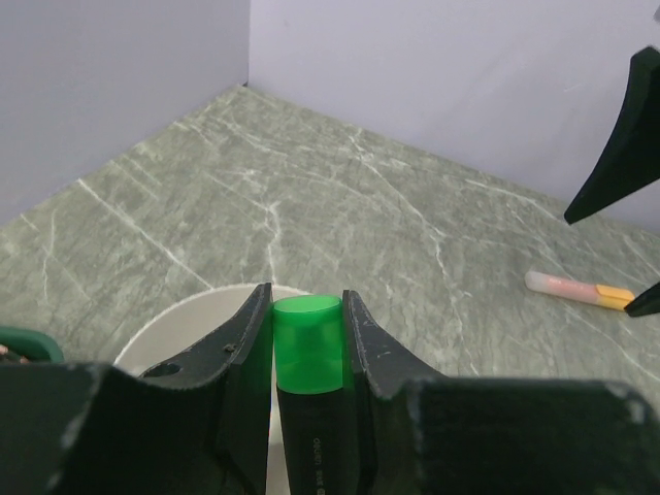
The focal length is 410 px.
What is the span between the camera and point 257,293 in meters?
0.14

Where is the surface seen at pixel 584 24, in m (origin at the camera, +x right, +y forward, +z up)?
(0.302, 0.471, 0.267)

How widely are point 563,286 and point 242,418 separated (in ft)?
1.43

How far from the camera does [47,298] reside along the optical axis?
323mm

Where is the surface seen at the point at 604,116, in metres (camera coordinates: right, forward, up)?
(0.358, 0.517, 0.174)

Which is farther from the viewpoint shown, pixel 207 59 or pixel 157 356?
pixel 207 59

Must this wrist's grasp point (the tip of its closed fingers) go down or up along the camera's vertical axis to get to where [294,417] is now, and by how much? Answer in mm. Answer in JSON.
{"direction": "down", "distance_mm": 35}

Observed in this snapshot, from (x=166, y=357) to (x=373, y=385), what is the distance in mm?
203

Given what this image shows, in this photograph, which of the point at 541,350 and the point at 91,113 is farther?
the point at 91,113

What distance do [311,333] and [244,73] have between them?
0.64 m

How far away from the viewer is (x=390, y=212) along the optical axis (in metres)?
0.48

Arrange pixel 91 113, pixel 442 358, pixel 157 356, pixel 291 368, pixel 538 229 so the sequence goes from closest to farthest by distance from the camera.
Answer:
1. pixel 291 368
2. pixel 157 356
3. pixel 442 358
4. pixel 91 113
5. pixel 538 229

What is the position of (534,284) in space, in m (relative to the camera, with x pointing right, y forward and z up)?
(0.219, 0.427, -0.036)

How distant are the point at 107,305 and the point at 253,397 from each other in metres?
0.29

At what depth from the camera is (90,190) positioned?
0.42 m

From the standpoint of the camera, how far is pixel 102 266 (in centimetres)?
35.5

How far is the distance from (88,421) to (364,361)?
5.5cm

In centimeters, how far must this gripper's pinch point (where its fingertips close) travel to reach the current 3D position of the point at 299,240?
27.5

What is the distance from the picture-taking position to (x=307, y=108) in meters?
0.64

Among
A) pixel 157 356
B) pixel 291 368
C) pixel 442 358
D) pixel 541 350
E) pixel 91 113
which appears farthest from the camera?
pixel 91 113

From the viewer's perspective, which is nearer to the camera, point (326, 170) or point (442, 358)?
point (442, 358)

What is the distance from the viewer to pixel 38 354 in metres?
0.21

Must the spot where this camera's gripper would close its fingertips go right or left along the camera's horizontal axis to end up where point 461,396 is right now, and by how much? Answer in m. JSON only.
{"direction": "right", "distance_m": 0.017}

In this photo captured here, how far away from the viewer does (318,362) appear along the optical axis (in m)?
0.13

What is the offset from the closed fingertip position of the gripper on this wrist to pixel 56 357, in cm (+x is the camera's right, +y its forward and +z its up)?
(-13.5, 5.8, -3.8)

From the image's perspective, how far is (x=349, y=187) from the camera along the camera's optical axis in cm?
50.7

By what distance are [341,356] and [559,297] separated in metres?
0.39
